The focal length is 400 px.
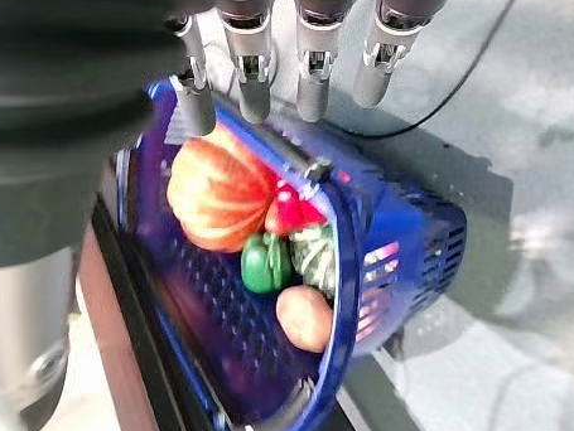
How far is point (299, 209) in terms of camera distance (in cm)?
51.3

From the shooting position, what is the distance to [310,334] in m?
0.508

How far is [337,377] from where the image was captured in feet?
1.122

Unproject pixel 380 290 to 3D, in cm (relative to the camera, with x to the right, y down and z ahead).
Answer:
(9.3, 7.5, 39.7)

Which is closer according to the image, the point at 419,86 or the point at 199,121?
the point at 199,121

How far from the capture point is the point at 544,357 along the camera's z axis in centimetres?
54.5

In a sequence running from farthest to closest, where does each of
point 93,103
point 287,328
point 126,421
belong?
1. point 287,328
2. point 126,421
3. point 93,103

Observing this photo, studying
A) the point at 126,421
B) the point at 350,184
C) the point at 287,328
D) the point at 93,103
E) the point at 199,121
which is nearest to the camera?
the point at 93,103

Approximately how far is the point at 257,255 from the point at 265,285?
0.146 feet

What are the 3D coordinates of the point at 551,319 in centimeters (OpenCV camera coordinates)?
(35.1, 13.8, 53.4)

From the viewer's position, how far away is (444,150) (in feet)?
2.021

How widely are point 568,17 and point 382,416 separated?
686mm

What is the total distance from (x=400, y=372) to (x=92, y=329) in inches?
20.09

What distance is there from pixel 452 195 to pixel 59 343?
615mm

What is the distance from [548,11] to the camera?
0.505 metres

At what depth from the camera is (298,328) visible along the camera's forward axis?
51.7cm

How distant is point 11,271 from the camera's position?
63mm

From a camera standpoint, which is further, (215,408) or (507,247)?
(507,247)

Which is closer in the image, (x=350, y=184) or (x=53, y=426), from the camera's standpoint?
(x=350, y=184)

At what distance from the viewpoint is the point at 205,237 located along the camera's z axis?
567mm

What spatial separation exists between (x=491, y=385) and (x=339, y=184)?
484mm

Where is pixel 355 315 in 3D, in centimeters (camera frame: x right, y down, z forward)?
(5.5, 8.1, 32.0)

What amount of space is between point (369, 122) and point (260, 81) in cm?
58.2
